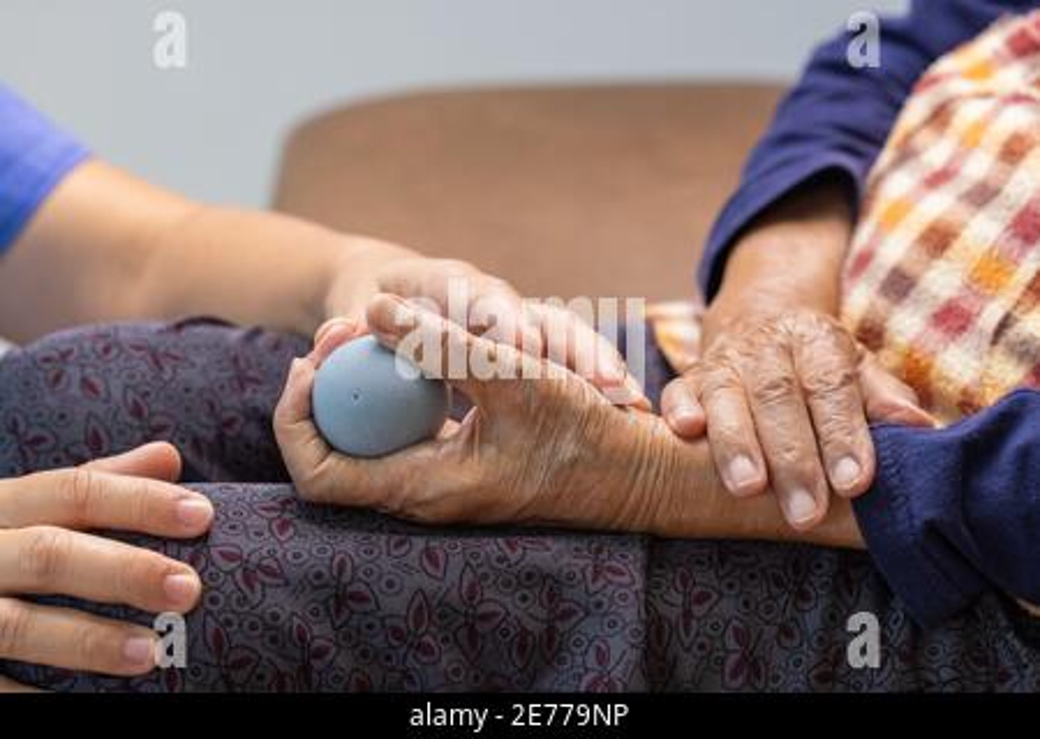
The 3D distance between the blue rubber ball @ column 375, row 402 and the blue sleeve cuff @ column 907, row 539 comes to 25.9 cm.
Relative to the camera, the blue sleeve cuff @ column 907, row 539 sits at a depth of 107.5 cm.
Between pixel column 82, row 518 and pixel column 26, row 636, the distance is 6.0 cm.
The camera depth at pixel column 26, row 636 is 104.9 cm.
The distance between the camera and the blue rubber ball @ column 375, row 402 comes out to 107.6 cm.
